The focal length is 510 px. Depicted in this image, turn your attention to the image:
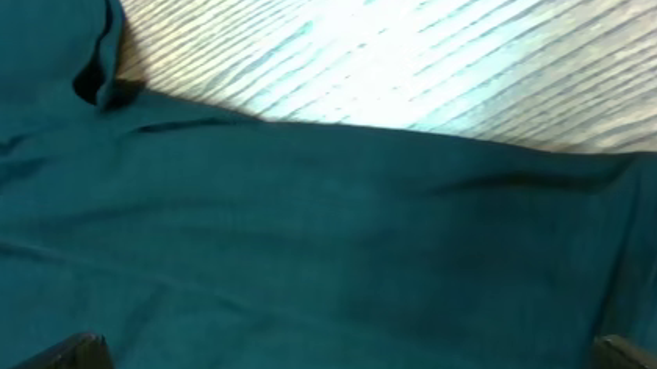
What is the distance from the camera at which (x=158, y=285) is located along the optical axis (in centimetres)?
33.7

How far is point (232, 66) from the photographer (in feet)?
1.000

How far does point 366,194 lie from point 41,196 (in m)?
0.221

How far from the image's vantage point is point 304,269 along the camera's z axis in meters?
0.314

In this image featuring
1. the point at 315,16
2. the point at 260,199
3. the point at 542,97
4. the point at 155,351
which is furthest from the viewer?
the point at 155,351

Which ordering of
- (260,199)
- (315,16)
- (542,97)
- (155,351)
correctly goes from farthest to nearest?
(155,351) → (260,199) → (315,16) → (542,97)

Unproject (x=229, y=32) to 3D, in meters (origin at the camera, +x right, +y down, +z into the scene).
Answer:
(-0.059, -0.091, 0.302)

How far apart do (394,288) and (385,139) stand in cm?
8.9

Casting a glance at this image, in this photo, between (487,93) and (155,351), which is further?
(155,351)

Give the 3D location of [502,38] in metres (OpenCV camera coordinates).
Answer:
(0.094, -0.079, 0.267)

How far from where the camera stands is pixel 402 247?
298mm

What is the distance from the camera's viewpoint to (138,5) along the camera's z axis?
0.312m

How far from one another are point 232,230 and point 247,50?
0.110m

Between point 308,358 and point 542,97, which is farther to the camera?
point 308,358

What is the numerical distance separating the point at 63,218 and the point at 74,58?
10.5 centimetres

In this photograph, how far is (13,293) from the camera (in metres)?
0.363

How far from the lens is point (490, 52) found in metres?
0.270

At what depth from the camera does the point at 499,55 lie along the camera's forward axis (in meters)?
0.269

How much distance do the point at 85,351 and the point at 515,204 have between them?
0.240 m

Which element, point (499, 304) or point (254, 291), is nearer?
point (499, 304)

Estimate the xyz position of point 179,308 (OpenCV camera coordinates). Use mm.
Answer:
(-97, 81, 337)

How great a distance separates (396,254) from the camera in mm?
299

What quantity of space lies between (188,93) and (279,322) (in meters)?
0.154
